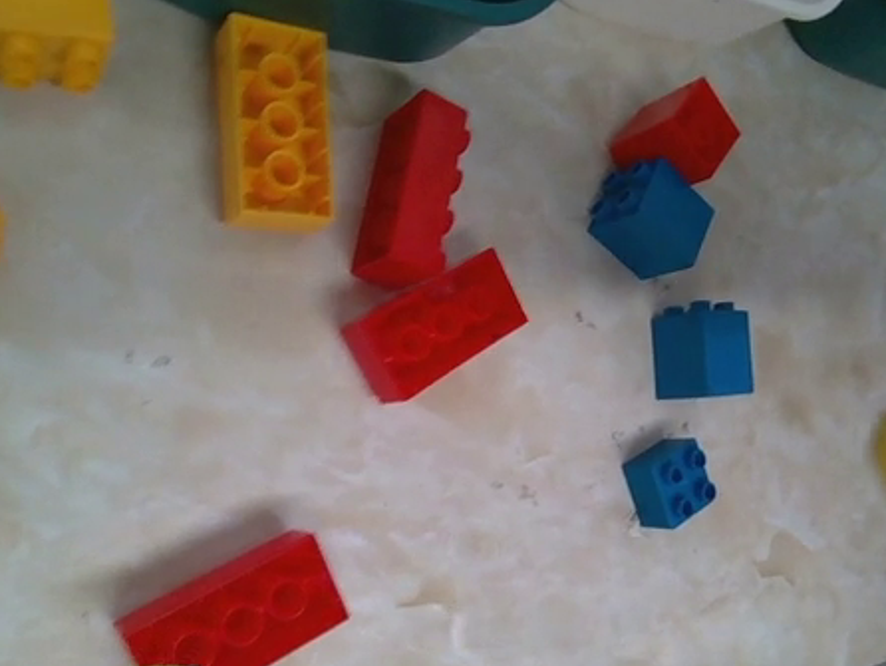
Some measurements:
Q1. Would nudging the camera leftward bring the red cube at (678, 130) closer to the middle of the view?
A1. No

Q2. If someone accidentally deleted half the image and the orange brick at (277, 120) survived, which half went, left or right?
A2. Right

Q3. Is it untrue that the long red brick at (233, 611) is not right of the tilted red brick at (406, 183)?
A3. No

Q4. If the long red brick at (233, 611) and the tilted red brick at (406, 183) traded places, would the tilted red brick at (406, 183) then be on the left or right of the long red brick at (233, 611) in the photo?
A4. Left

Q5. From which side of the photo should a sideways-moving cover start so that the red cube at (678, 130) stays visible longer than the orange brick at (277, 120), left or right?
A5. Left

